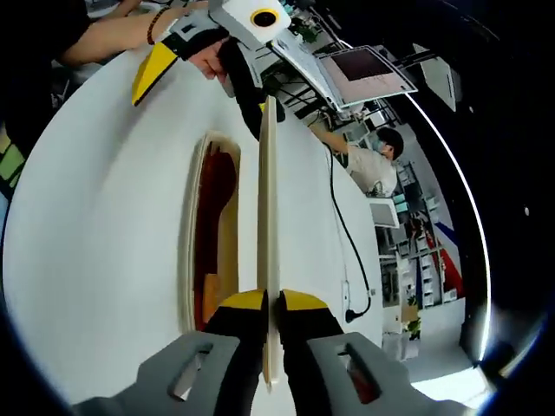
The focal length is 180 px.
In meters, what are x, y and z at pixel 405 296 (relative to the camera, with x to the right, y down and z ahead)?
(1.917, 1.315, 1.952)

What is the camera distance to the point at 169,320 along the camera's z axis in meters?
0.119

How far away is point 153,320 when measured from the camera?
0.107 meters

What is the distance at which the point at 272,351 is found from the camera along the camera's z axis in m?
0.092

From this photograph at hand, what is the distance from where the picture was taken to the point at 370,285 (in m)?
0.611

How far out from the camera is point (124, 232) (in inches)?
4.50

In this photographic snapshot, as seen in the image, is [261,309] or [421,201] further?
[421,201]

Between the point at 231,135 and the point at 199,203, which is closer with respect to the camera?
the point at 199,203

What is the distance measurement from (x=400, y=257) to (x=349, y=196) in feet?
8.488

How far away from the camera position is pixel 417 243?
11.180 feet

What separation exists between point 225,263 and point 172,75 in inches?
10.77

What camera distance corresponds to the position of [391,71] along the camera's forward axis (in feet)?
1.151

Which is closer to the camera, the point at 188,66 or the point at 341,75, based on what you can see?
the point at 188,66

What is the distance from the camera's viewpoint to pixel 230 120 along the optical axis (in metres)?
0.262

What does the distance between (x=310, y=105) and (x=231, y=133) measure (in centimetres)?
47.9

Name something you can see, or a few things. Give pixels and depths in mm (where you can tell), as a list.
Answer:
- laptop (364,73): 398 mm
- case (186,251): 157 mm
- seated person (375,165)
- lid (268,200)

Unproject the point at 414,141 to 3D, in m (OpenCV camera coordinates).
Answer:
(3.935, -1.872, 3.794)

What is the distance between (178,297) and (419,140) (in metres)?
5.768
